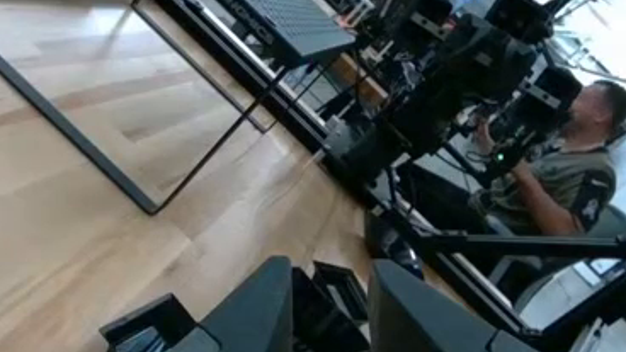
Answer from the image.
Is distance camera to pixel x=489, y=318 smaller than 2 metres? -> yes
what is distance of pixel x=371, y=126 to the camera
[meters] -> 0.750 metres
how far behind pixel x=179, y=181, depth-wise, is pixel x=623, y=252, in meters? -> 0.269 metres
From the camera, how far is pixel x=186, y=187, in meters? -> 0.465 metres
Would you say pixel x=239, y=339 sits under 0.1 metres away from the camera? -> yes
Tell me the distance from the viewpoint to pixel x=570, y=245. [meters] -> 0.746 metres
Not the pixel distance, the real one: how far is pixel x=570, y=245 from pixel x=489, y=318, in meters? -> 0.156 metres
